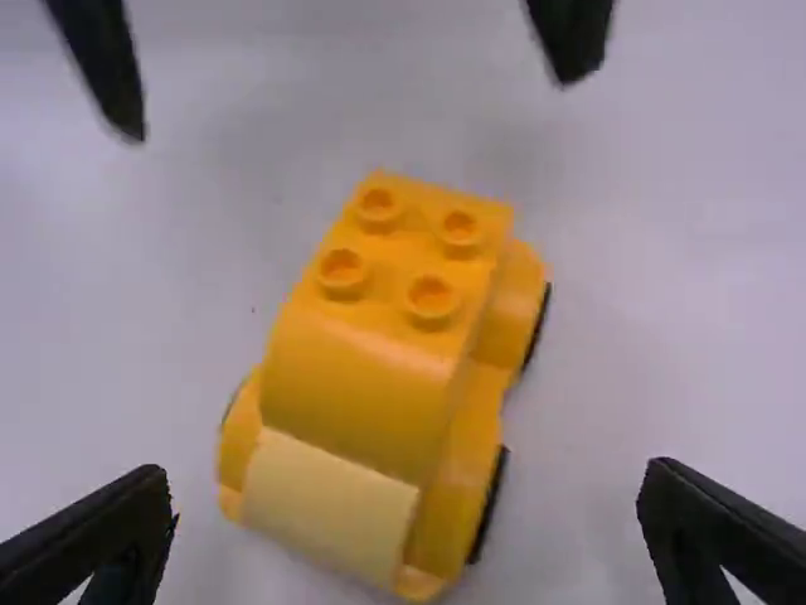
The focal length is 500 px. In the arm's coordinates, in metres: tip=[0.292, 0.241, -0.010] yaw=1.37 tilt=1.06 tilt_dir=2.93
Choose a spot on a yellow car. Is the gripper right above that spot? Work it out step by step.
Yellow car: pixel (378, 378)
Where the gripper would land: (408, 489)
Error right in the picture ≈ -0.005 m
Error up in the picture ≈ 0.012 m
Picture right, in the arm's axes = (cos(yaw), sin(yaw)) = (cos(1.37), sin(1.37)) = (0.199, 0.980)
Picture up, in the arm's axes = (-sin(yaw), cos(yaw)) = (-0.980, 0.199)
Move = error right × picture right + error up × picture up = -0.005 × (0.199, 0.980) + 0.012 × (-0.980, 0.199) = (-0.013, -0.003) m
Goal = tip + move = (0.292, 0.241) + (-0.013, -0.003) = (0.279, 0.238) m
Distance to move = √((-0.013)² + (-0.003)²) = 0.013 m
Lined up (within 0.02 m)? 0.013 < 0.02, so yes
